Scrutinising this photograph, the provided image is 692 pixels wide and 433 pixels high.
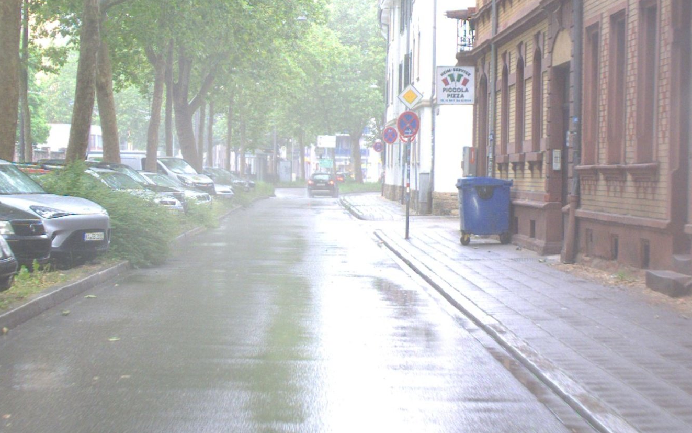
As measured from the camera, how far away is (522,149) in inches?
1494

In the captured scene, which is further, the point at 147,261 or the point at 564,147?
the point at 564,147

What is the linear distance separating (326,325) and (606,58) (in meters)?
13.6

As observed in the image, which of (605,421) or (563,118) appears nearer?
(605,421)

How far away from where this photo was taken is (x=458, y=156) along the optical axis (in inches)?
2264

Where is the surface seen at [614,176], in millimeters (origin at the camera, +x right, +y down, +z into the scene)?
(3831, -568, 25609)

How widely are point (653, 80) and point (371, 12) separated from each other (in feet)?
54.2

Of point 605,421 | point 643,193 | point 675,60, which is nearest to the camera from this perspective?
point 605,421

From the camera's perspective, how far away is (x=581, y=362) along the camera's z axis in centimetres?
1418

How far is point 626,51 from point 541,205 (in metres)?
9.08

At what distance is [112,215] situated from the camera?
84.1 feet

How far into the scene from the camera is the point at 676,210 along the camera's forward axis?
21.4 meters

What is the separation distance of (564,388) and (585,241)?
14652 millimetres

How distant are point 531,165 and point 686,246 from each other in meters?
14.6

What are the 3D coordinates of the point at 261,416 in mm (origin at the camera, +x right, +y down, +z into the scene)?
(-528, 1236, 11155)

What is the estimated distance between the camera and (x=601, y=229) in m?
26.9

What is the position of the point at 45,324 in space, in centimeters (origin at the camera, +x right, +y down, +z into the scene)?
(-283, 101, 1686)

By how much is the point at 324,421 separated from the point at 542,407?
1.64 metres

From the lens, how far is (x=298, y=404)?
11.9 metres

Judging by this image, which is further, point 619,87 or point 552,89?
point 552,89

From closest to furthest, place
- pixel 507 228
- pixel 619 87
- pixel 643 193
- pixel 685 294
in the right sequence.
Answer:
1. pixel 685 294
2. pixel 643 193
3. pixel 619 87
4. pixel 507 228

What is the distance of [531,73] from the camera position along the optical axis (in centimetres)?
3546

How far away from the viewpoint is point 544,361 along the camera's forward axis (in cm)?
1443
